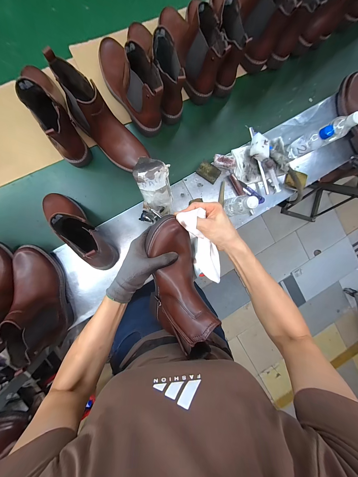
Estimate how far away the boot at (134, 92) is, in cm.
47.3
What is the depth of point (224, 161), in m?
0.531
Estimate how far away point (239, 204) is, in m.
0.492
